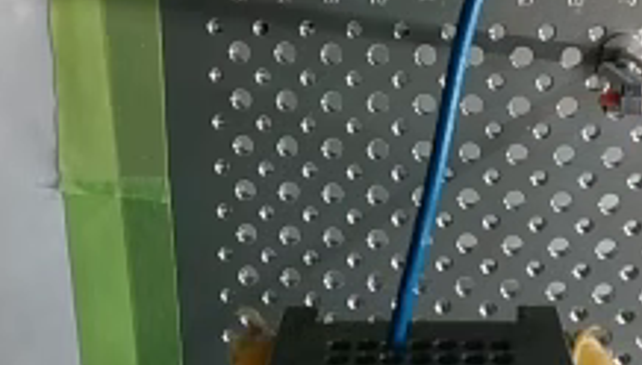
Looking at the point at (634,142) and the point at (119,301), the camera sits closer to the point at (634,142).
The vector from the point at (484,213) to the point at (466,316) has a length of 4.8 cm.
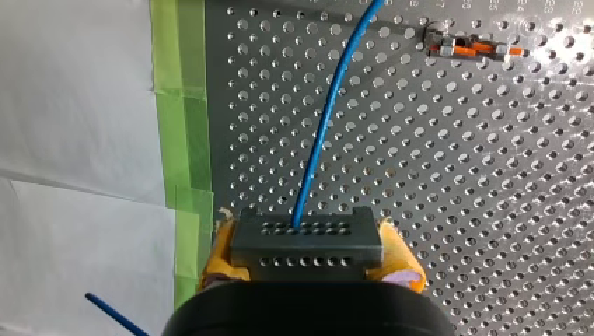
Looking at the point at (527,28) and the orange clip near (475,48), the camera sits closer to the orange clip near (475,48).
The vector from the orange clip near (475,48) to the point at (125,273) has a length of 43.7 cm.
